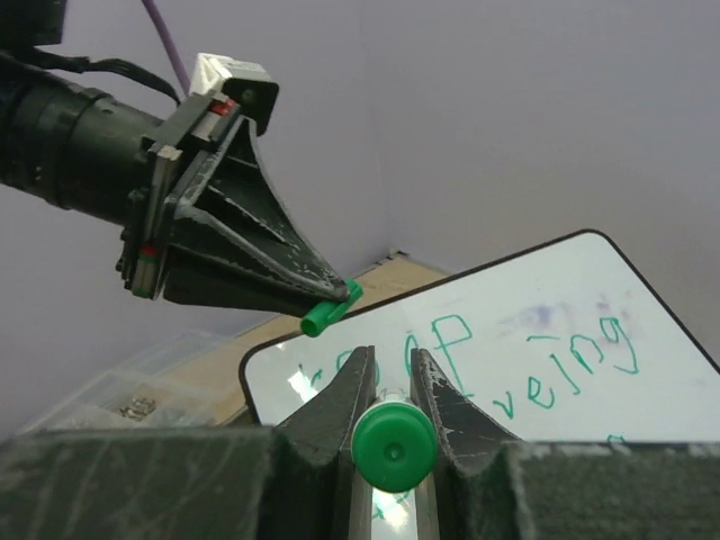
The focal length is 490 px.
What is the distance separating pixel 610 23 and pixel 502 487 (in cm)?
63.3

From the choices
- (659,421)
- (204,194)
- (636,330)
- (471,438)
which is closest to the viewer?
(471,438)

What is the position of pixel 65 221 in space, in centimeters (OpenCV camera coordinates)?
(-38.8, -6.5, 67.9)

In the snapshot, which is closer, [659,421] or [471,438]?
[471,438]

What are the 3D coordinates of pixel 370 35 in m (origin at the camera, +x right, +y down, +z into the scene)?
(0.020, -0.402, 0.841)

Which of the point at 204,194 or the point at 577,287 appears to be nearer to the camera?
the point at 204,194

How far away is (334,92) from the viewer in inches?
33.96

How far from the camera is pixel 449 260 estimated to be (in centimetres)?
90.1

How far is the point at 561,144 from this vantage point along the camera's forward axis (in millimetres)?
629

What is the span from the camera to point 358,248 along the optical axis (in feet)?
3.264

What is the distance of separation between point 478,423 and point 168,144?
0.176m

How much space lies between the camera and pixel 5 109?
0.215m

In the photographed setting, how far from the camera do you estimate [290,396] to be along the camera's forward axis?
0.412 m

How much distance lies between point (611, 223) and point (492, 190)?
0.198m

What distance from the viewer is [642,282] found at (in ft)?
1.626

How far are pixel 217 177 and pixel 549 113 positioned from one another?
20.81 inches

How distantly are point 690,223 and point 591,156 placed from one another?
14.3 centimetres

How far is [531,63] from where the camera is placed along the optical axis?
2.035ft

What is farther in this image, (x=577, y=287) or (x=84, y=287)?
(x=84, y=287)

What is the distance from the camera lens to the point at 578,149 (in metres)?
0.611

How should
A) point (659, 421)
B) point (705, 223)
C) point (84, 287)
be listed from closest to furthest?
point (659, 421) → point (705, 223) → point (84, 287)

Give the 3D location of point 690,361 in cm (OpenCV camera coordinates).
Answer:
(32.1, 8.9, 44.5)

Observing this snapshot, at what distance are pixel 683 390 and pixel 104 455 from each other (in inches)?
20.30
